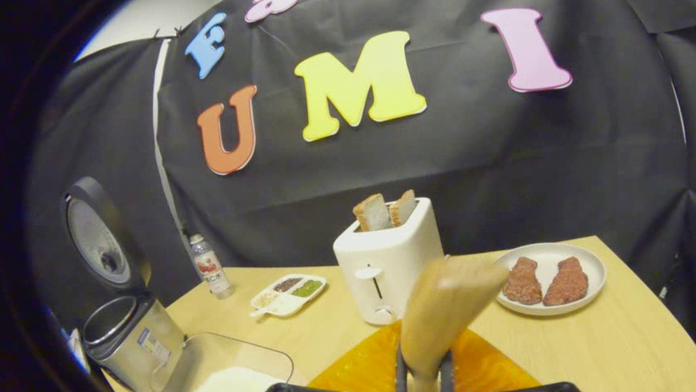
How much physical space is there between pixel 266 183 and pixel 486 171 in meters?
0.644

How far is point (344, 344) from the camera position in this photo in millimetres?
365

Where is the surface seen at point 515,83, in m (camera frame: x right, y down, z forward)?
(0.371, -0.321, 0.491)

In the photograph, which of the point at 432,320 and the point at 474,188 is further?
the point at 474,188

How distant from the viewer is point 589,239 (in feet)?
1.330

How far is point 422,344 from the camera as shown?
0.087 metres

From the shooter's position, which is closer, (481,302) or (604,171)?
(481,302)

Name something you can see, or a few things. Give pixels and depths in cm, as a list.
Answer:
- small divided dish (289, 295): 56.6 cm
- bottle (209, 266): 63.9 cm
- plate (591, 266): 29.7 cm
- white toaster (387, 258): 35.3 cm
- wooden spoon (447, 304): 7.8 cm

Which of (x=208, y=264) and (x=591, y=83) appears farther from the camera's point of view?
(x=208, y=264)

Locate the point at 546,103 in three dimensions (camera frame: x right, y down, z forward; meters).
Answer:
(0.447, -0.269, 0.467)

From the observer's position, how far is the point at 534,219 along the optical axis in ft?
1.758

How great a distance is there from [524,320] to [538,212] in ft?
1.210

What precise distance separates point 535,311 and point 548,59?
0.645m

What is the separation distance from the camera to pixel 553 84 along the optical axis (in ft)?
1.456

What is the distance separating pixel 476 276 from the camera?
0.076 m

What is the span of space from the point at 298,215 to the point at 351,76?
47.7 cm

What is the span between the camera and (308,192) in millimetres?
771

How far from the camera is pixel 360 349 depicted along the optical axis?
0.109m
